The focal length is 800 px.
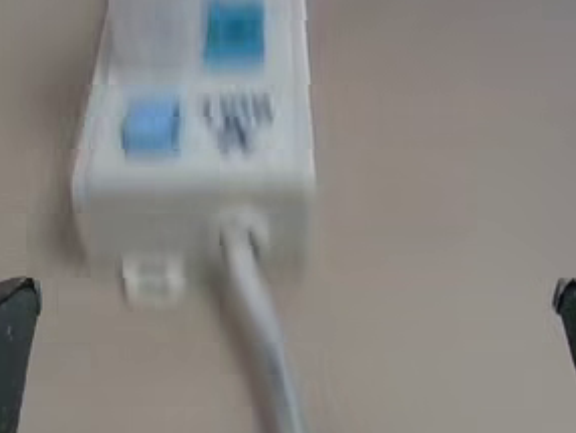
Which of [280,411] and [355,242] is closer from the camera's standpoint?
[280,411]

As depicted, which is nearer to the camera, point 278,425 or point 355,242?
point 278,425

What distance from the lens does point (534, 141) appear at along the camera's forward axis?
0.240 meters

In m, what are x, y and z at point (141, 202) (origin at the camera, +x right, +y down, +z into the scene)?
(-0.033, -0.003, 0.179)

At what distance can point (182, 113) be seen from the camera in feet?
0.628

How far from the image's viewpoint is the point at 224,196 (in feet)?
0.591

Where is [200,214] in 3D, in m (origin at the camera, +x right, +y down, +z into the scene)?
(-0.020, 0.000, 0.184)

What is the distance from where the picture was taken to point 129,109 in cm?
19.2

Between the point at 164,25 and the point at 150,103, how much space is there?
0.062ft

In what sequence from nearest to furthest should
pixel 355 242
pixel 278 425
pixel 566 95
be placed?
1. pixel 278 425
2. pixel 355 242
3. pixel 566 95

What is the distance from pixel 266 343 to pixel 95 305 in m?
0.046

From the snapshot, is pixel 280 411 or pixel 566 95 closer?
pixel 280 411

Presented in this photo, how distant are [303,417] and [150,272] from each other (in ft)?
0.174

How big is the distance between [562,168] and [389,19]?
0.274 feet

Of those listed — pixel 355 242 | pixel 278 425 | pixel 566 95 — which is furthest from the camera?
pixel 566 95

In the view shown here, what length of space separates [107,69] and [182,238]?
5.0 centimetres

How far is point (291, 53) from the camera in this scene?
0.684 feet

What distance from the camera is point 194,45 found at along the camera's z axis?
19.8 cm

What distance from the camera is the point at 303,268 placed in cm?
20.4

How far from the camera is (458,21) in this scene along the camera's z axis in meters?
0.280

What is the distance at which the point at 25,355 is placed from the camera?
98mm

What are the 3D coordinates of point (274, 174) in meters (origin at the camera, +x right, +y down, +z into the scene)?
(-0.003, -0.009, 0.179)
